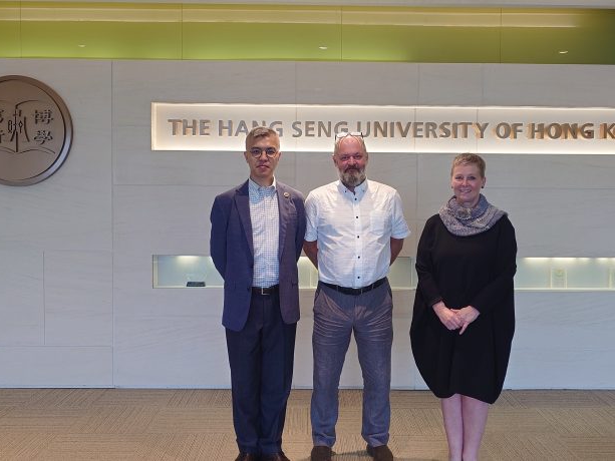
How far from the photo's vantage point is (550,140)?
16.2 ft

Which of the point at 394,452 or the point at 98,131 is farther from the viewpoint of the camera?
the point at 98,131

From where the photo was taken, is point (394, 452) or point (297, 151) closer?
point (394, 452)

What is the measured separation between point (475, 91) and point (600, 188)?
1.22 metres

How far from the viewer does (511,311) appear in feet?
10.7

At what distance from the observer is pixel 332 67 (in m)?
4.82

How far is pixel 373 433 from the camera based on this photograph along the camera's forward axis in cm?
362

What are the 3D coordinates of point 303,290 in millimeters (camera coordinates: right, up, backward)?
(-31, -456, -4910)

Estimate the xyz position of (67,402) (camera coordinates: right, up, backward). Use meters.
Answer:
(-1.71, -1.23, -4.60)

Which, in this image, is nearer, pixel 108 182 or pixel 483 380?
pixel 483 380

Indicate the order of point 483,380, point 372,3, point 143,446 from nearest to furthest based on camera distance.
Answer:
point 483,380 → point 143,446 → point 372,3

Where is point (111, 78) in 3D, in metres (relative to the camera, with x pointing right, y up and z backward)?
(-1.46, 1.13, -4.79)

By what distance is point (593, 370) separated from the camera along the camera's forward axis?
16.3ft

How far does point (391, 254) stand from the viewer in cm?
383

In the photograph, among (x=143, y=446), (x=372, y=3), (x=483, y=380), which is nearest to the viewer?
(x=483, y=380)

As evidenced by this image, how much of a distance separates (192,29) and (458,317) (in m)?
3.13

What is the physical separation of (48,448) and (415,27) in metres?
3.91

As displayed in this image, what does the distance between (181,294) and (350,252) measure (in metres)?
1.88

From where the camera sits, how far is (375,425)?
3.61 m

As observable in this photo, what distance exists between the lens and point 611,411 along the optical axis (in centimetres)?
448

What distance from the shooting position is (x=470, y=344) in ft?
10.6

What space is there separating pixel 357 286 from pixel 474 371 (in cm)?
75

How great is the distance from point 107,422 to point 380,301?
202 centimetres
